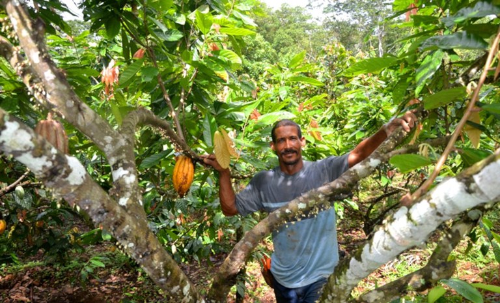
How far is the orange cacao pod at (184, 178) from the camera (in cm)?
140.9
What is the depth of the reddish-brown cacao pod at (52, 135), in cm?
82.3
